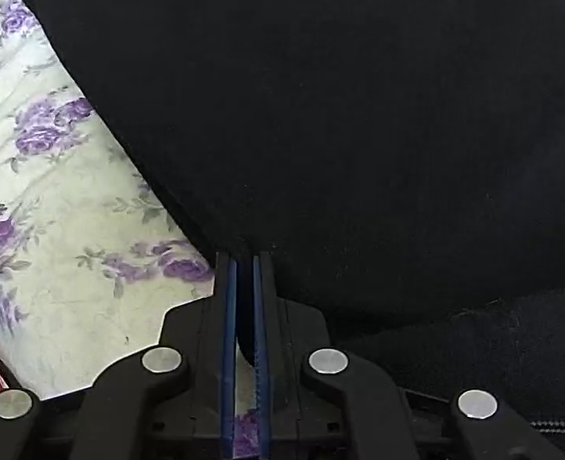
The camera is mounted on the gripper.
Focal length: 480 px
Between pixel (58, 39) and pixel (5, 338), the more distant from the lens is pixel (58, 39).
How much farther pixel (266, 5) is than pixel (113, 313) from the camera: two inches.
The estimated depth of pixel (116, 209) from the camera is six inches.
Relative to the camera, pixel (104, 382) sits at a depth of three inches.
distance from pixel (116, 209) to pixel (104, 382) is roughly four inches
The z-distance from the camera to pixel (69, 215) is six inches.
